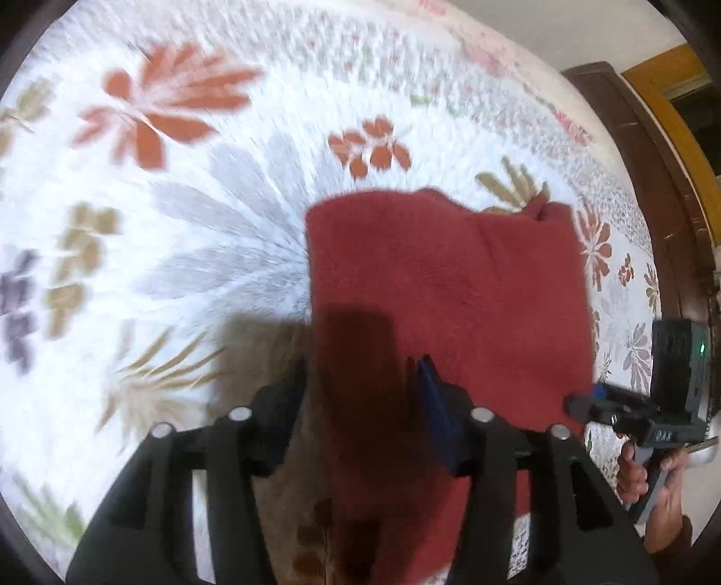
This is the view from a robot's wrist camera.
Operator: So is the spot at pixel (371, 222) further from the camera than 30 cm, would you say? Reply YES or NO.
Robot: NO
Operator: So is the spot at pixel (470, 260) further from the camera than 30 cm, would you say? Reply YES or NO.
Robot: NO
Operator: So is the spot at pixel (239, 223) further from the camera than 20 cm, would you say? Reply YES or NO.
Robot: NO
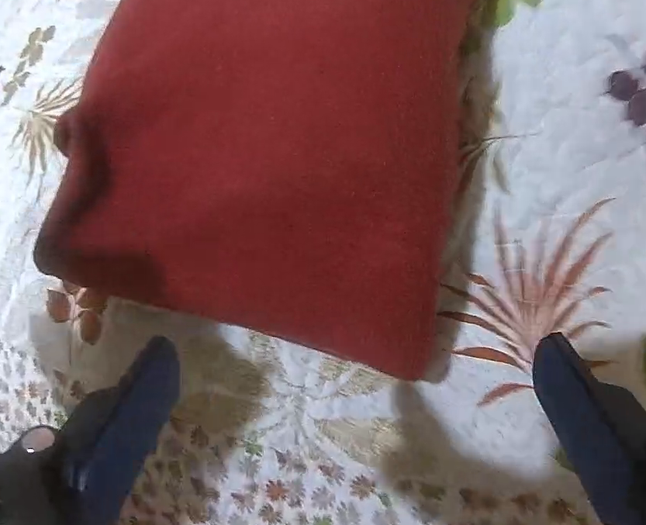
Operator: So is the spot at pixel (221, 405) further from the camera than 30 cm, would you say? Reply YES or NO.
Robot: NO
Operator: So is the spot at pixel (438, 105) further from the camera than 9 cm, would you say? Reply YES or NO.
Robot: YES
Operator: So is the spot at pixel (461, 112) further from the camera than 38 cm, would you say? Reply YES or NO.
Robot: NO
